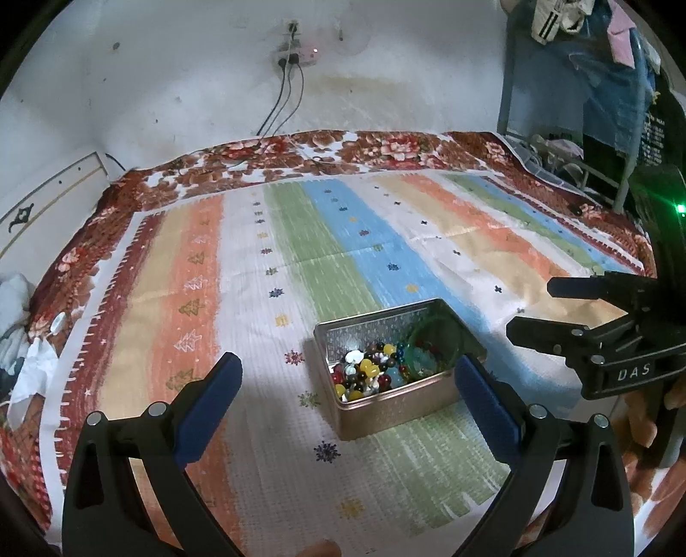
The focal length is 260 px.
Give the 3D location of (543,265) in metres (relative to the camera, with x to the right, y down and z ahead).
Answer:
(0.411, -0.037, 0.444)

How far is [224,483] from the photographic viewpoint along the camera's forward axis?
16.2cm

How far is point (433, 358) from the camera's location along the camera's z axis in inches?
11.15

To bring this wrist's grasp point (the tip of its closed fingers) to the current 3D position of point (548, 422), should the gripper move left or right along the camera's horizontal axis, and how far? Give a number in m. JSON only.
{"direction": "right", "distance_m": 0.061}

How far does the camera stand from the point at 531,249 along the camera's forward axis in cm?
49.3

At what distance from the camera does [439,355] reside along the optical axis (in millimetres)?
280

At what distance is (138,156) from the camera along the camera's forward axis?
82.2 cm

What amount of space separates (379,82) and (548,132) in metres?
1.300

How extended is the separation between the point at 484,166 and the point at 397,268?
96.8 cm

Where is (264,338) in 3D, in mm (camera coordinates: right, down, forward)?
(-102, 68, 306)

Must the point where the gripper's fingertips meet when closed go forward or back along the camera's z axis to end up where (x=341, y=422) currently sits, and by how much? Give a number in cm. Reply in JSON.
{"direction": "forward", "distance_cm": 5.9}

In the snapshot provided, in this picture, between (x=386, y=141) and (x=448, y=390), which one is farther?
(x=386, y=141)

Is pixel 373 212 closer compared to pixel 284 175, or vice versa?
pixel 373 212

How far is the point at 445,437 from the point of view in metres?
0.208

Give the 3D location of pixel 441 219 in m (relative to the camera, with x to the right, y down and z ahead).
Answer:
(0.219, -0.149, 0.578)

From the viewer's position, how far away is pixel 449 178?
857mm

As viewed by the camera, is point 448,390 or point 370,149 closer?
point 448,390

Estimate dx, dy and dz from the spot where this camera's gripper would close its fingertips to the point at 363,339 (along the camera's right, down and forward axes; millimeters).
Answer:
(17, 26, 149)

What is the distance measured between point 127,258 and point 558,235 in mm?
1111

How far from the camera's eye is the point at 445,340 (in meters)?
0.267

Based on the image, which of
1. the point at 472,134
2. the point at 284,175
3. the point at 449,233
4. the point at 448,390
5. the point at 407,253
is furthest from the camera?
the point at 472,134

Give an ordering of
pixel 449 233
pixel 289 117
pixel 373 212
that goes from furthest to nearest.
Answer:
pixel 289 117, pixel 373 212, pixel 449 233

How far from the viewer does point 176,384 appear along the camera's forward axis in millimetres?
235

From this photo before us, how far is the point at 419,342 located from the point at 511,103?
1644 millimetres

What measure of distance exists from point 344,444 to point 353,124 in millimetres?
1228

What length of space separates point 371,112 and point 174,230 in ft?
3.267

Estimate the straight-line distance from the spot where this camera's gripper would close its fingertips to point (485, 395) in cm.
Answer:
7.2
